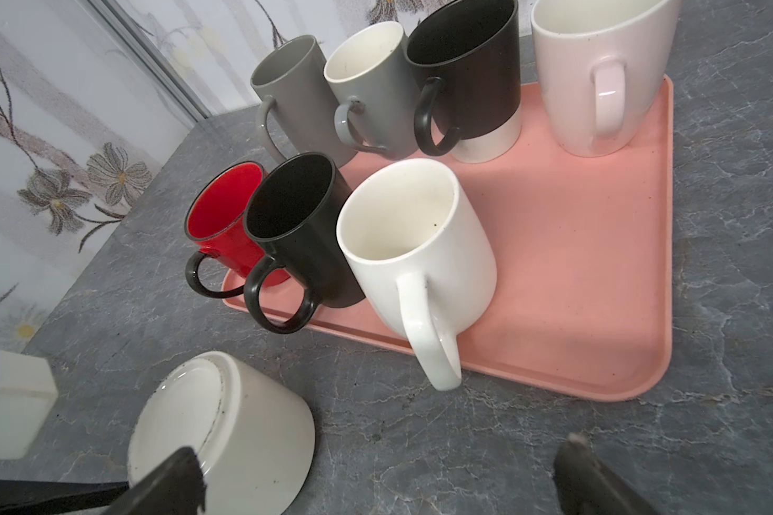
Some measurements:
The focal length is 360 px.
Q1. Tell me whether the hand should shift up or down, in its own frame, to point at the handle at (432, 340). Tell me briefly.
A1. Go down.

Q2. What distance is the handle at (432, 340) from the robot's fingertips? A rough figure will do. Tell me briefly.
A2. Estimated at 10 cm.

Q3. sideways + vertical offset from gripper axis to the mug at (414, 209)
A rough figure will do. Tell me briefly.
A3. The move is 3 cm right and 1 cm up.

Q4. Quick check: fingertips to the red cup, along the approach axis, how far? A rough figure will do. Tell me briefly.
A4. The red cup: 22 cm.

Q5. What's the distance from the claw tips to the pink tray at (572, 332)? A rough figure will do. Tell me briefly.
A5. About 18 cm from the pink tray.

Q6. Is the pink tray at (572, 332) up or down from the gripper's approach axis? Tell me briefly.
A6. Shift down.

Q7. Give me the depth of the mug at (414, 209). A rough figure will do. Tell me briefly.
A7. 25 cm.

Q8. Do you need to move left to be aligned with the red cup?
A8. Yes

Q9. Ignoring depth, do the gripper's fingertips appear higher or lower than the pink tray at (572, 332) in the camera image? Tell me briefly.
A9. The gripper's fingertips are lower in the camera image.

